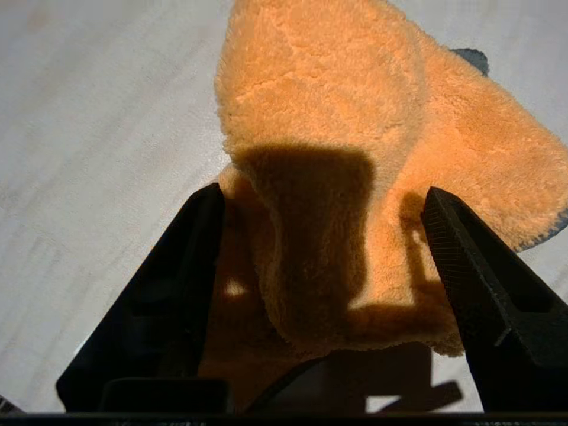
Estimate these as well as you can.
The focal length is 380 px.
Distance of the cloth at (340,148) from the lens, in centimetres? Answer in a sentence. The scene depth at the cloth at (340,148) is 11.6 cm.
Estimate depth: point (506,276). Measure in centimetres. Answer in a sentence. Looking through the camera, point (506,276) is about 8.5 cm away.
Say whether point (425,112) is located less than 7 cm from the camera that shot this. no
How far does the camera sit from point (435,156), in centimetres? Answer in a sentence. The estimated depth of point (435,156) from the camera is 13.7 cm.
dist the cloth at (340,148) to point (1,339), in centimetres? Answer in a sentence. In the real scene, the cloth at (340,148) and point (1,339) are separated by 18.2 cm, point to point.
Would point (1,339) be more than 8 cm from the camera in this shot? yes
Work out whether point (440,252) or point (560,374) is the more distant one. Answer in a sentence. When point (440,252) and point (560,374) are compared by camera distance, the farther is point (440,252).
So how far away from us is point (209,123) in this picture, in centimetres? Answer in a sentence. Point (209,123) is at a depth of 18.1 cm.
